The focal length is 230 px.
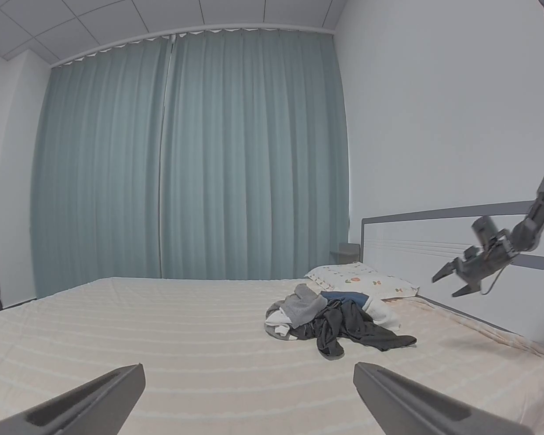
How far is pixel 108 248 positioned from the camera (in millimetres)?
1823

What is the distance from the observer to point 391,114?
137.2 cm

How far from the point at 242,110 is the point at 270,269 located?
147.0 centimetres

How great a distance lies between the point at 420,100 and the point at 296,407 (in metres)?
1.459

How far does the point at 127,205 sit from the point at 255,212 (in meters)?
1.184

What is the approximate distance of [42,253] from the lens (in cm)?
172.0

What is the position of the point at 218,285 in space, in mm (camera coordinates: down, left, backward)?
(445, 355, -1431)

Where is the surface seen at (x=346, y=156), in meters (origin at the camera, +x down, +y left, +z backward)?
(-0.581, -0.695, -2.107)

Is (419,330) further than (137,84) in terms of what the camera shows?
No

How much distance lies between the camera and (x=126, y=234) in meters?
1.850

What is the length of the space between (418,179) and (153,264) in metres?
2.086

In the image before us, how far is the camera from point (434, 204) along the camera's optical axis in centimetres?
100.9

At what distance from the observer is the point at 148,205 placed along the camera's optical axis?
1.887m

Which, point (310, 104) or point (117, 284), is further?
point (310, 104)

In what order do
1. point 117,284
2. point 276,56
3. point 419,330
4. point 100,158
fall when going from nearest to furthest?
point 419,330 → point 117,284 → point 100,158 → point 276,56

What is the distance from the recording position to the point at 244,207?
1.973 m

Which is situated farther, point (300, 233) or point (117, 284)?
point (300, 233)

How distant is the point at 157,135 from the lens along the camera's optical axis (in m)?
1.938

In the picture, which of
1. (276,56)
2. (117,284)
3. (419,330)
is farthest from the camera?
(276,56)

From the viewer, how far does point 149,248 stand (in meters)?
1.857

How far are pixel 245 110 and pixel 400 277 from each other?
183.9cm

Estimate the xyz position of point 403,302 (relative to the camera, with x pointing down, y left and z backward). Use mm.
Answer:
(399, -669, -1011)

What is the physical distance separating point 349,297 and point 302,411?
0.529m
